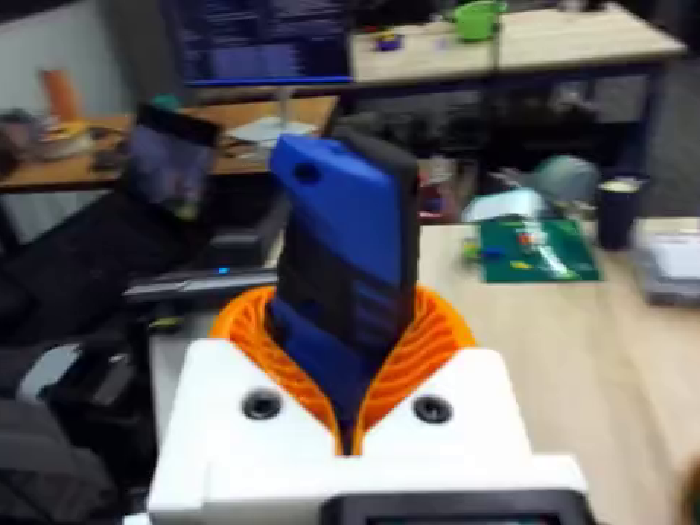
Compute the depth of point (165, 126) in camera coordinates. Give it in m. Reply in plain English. The camera sees point (165, 126) at a depth of 1.023 m.
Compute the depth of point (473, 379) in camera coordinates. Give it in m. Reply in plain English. The camera sees point (473, 379) at a depth of 0.148 m.
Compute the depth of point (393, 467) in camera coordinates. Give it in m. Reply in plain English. The camera sees point (393, 467) at a depth of 0.116 m.
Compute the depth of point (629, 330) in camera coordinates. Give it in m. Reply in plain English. The camera sees point (629, 330) at a depth of 0.683 m.
